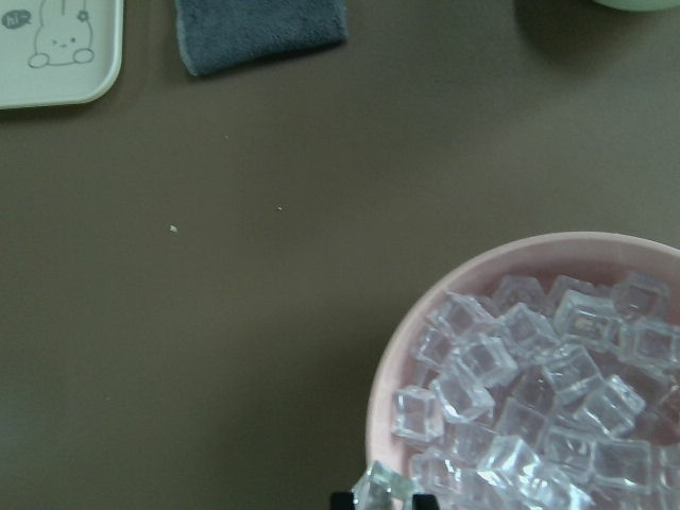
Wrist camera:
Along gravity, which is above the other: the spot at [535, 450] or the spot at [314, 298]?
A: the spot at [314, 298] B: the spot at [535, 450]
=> B
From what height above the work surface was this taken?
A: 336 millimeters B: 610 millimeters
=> A
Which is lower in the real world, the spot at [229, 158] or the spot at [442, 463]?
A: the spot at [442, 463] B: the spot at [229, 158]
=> B
